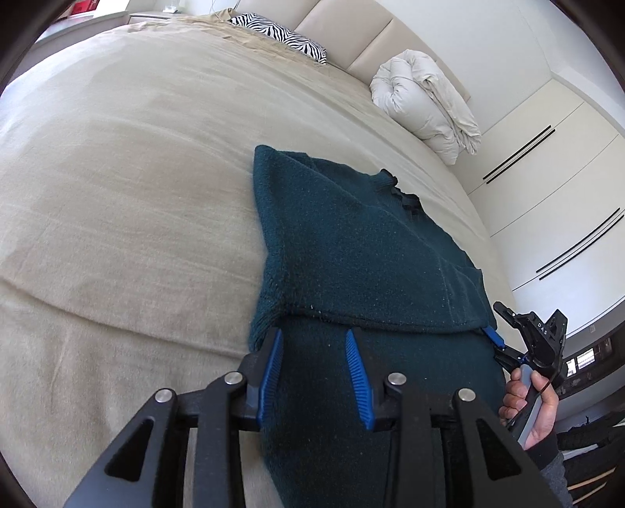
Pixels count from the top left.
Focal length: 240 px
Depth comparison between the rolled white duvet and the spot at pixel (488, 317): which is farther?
rolled white duvet
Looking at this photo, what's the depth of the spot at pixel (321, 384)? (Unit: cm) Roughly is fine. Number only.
12
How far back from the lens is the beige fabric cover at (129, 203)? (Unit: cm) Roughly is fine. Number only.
10
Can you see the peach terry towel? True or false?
false
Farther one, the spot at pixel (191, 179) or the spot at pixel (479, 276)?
spot at pixel (479, 276)
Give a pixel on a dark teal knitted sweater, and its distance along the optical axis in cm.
(350, 250), 18 cm
